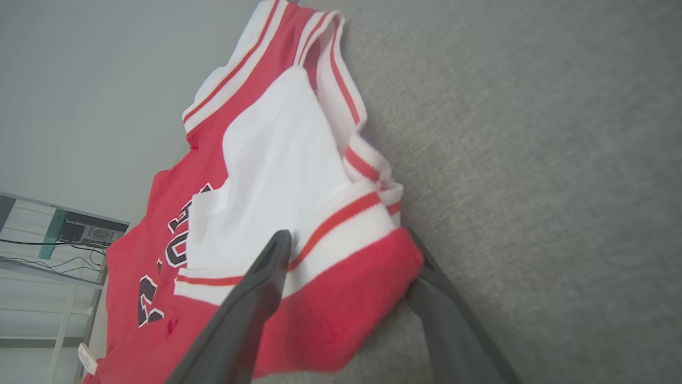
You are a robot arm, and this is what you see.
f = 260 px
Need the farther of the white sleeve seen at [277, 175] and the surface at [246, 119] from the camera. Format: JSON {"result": "surface at [246, 119]"}
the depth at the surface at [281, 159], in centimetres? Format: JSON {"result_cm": 13.6}
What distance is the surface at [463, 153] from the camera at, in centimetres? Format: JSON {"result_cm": 8.6}
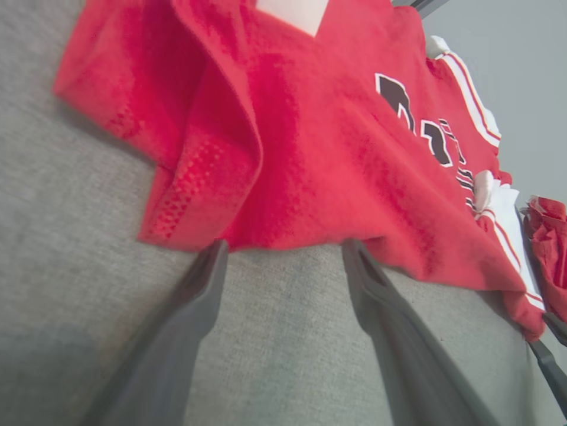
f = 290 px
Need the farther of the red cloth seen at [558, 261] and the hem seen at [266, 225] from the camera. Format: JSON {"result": "red cloth"}
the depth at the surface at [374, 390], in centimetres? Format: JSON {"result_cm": 13.3}
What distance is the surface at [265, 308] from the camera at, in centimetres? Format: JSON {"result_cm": 10.5}
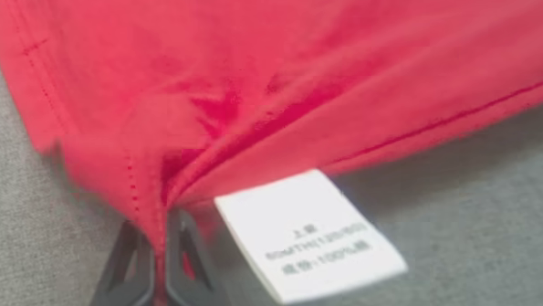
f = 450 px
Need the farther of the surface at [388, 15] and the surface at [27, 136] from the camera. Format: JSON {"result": "surface at [388, 15]"}
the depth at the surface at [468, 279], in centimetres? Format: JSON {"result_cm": 14.8}
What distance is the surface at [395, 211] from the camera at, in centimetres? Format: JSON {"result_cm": 15.4}
